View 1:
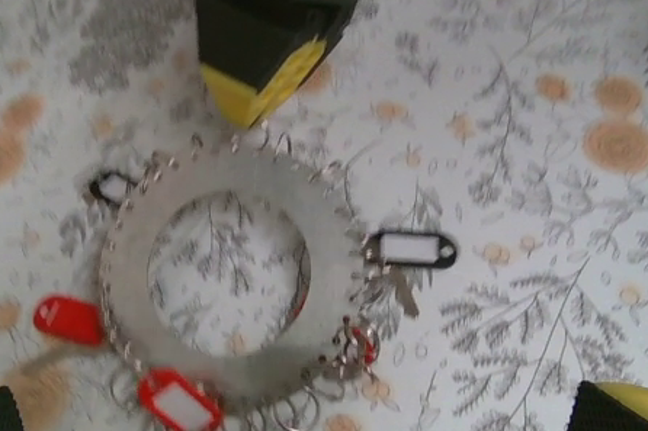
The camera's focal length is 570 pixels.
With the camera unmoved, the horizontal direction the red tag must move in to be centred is right.
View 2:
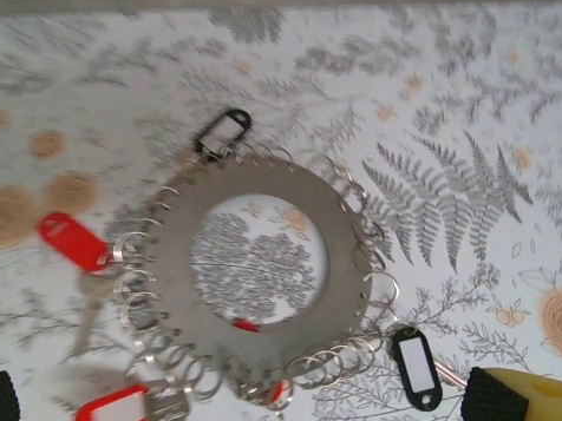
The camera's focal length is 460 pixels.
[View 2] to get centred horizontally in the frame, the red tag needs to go right.
